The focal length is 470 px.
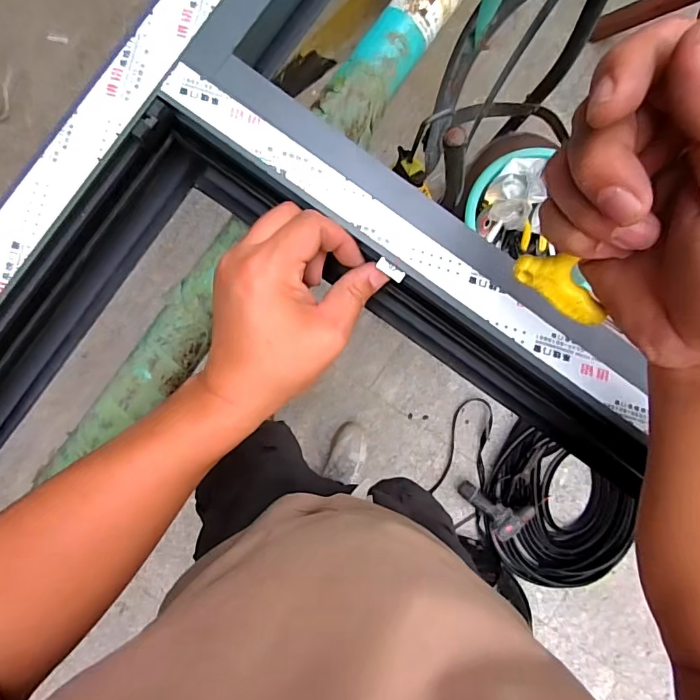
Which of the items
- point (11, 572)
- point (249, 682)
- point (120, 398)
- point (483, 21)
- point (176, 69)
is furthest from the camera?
point (483, 21)

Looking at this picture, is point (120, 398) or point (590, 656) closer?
point (120, 398)

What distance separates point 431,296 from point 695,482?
0.183 metres

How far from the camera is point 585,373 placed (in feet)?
1.045

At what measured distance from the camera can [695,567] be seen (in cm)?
27.4

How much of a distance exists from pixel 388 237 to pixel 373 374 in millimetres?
1174

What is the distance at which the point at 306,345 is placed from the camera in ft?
0.977

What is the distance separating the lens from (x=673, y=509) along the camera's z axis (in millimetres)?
270

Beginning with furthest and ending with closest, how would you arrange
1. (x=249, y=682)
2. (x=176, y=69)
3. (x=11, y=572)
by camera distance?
(x=176, y=69) → (x=11, y=572) → (x=249, y=682)

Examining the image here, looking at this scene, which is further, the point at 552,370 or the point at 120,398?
the point at 120,398

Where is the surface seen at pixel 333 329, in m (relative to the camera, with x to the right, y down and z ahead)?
(-0.011, -0.014, 0.305)

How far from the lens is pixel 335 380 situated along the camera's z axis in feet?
4.831

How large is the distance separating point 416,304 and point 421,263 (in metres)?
0.035

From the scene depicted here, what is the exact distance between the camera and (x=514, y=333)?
0.316 meters

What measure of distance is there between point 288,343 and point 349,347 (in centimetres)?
118.2

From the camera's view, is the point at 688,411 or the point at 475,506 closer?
the point at 688,411

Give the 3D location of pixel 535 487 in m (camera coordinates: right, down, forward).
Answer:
(0.577, 0.426, 1.447)

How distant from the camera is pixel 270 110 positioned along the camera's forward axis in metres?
0.308

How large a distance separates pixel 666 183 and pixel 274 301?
20.4 centimetres

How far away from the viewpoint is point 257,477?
699 mm

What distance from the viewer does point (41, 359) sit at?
356 millimetres

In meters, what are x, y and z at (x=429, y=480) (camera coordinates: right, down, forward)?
(0.252, 0.416, 1.489)

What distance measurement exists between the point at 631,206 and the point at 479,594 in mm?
282
